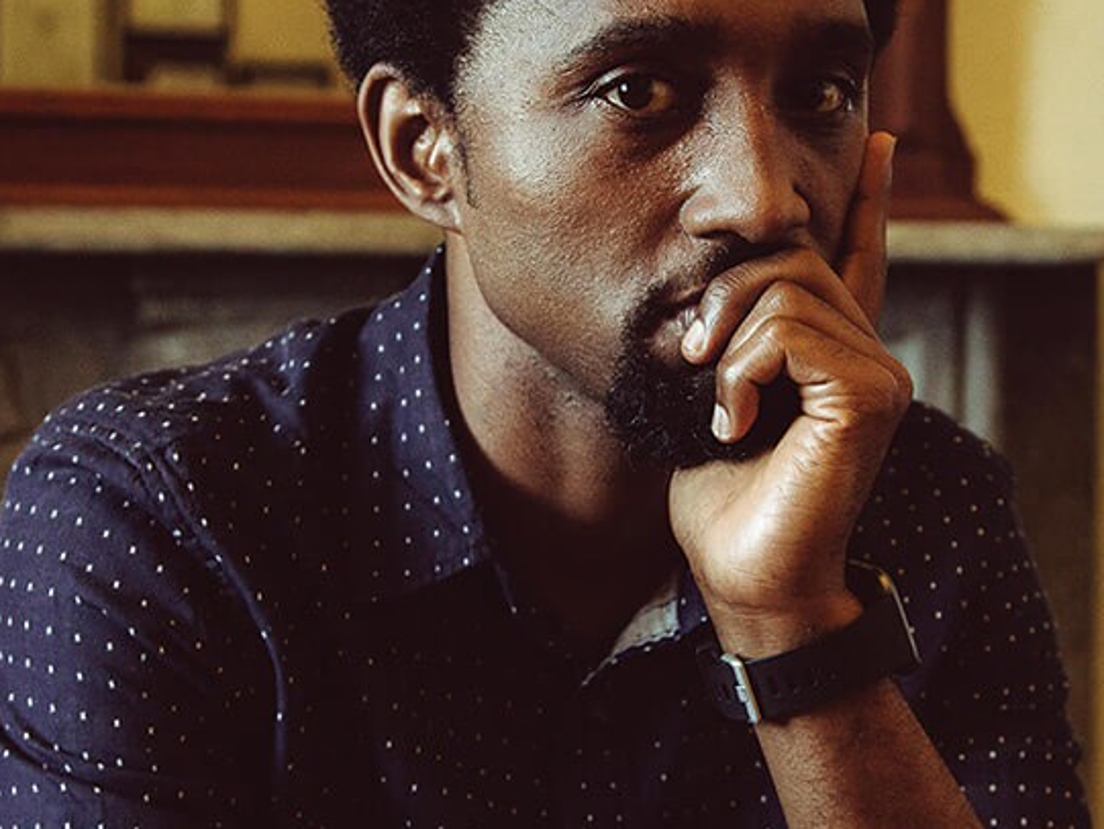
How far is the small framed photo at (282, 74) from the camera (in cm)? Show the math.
Edges: (227, 73), (338, 77)
Actual size ≈ 16.3 cm
Size in the image = sqrt((338 - 227)^2 + (77 - 73)^2) = 111 px
Focal length ≈ 2150 px
Depth = focal length * actual size / size in the image = 2150 * 16.3 / 111 = 315.7 cm
